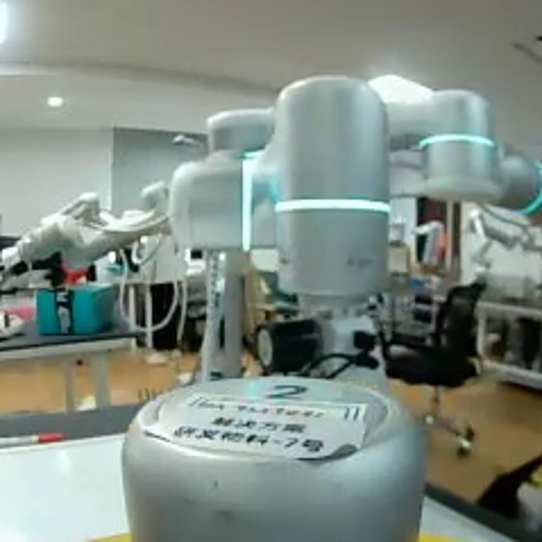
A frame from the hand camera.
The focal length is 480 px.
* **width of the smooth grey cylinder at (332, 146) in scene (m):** 0.091
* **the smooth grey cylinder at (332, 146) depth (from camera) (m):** 0.363
